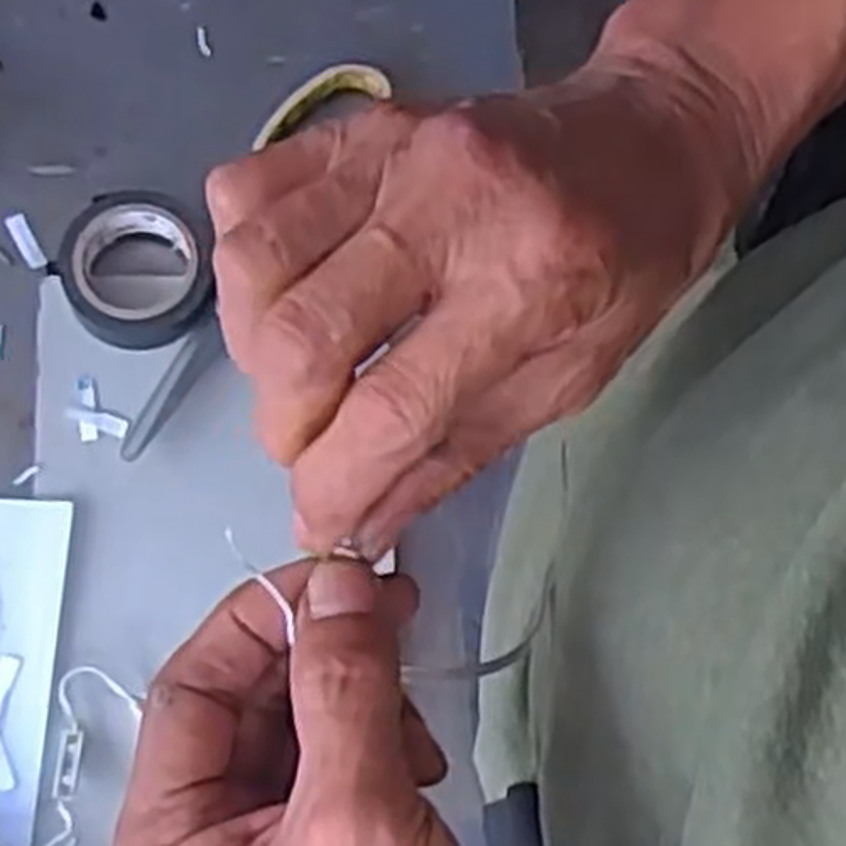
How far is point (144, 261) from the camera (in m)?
0.50
